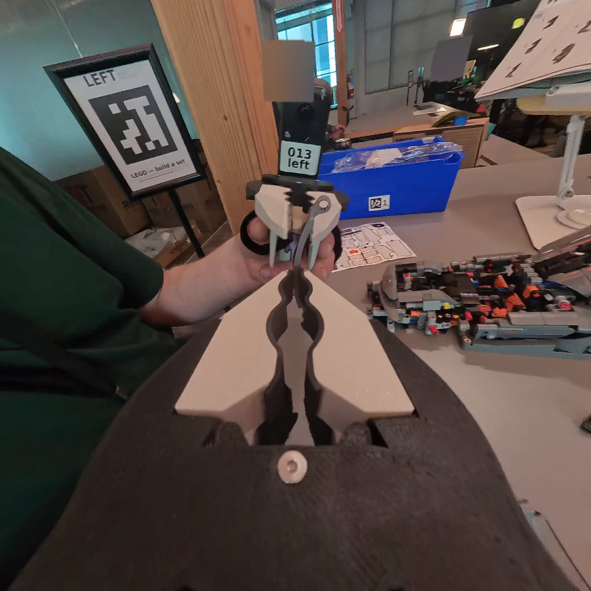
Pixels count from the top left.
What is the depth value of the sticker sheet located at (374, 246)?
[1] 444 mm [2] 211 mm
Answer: 1
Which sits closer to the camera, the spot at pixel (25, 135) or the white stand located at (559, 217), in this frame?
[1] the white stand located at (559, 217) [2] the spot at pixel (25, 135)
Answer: 1
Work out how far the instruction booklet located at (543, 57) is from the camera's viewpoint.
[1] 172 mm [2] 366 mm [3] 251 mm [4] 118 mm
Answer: 2
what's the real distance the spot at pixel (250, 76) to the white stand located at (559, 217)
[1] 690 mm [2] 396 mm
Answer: 1
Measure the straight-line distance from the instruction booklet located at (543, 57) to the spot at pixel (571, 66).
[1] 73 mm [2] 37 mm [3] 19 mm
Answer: 1
